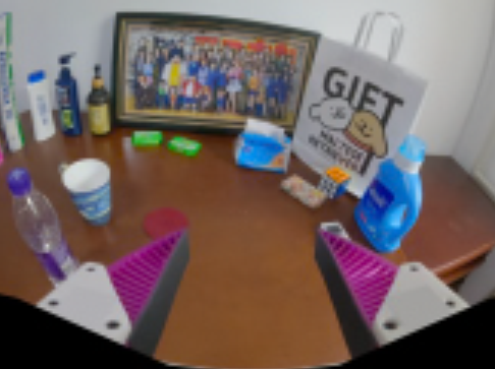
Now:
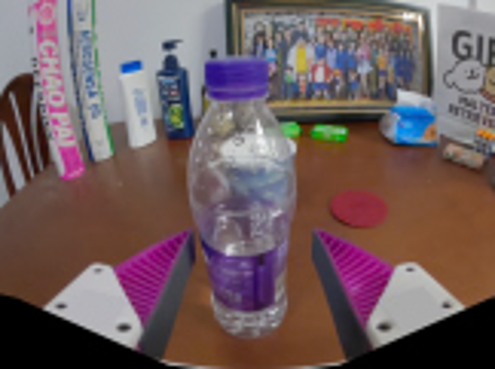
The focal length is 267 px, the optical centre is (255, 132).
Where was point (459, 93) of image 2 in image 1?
[322, 127]
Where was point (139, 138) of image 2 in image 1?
[41, 134]
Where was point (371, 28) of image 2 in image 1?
[249, 49]
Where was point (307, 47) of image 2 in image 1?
[181, 63]
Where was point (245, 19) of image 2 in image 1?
[132, 34]
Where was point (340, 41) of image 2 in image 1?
[214, 60]
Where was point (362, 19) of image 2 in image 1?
[241, 40]
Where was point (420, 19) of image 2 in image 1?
[307, 43]
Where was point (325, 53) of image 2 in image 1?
[197, 70]
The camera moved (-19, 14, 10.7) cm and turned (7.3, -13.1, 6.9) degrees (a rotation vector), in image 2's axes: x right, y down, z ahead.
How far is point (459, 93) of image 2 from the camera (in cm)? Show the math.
Match in image 1: (322, 127)
Lens distortion: too large to triangulate
Depth ≈ 51.9 cm
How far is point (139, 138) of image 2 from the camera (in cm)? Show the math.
Match in image 1: (41, 134)
Lens distortion: too large to triangulate
Depth ≈ 59.5 cm
